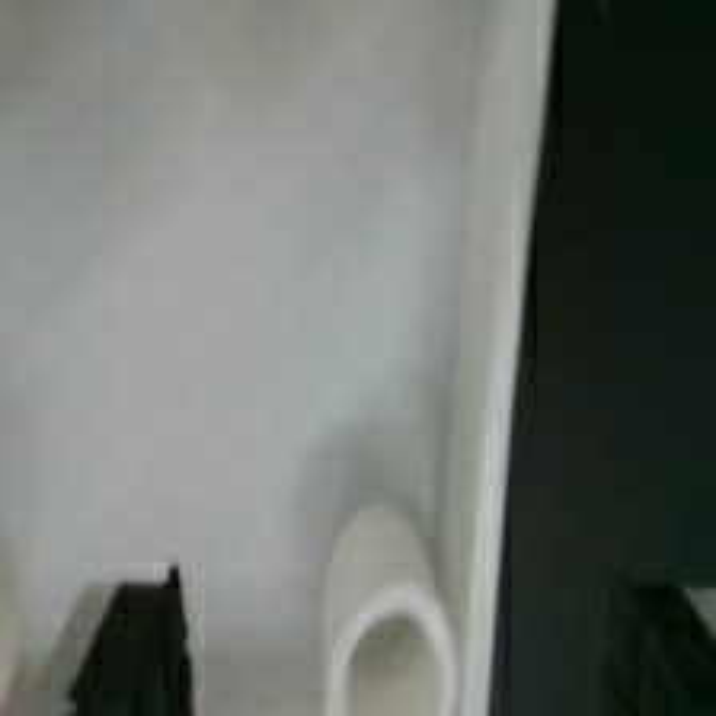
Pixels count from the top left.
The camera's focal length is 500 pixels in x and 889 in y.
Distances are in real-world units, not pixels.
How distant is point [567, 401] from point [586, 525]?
2.6 cm.

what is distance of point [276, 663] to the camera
15.4 cm.

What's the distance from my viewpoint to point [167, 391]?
13.9 cm.

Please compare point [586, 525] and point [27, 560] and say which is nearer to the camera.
Point [27, 560].

